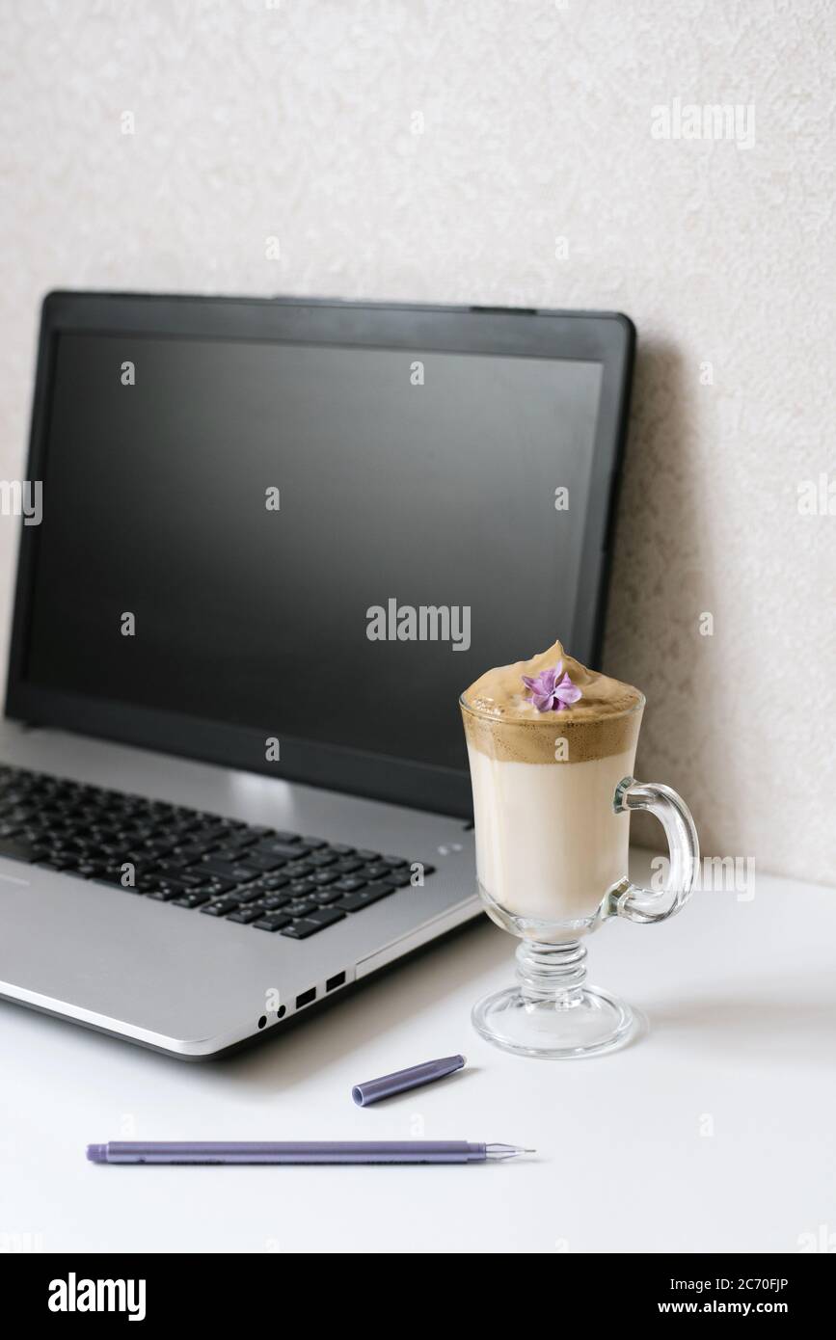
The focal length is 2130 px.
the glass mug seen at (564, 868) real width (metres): 0.08
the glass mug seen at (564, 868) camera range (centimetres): 80
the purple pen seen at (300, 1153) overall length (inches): 6
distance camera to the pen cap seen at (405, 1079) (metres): 0.78
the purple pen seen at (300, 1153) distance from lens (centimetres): 73
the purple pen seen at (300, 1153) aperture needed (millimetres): 7
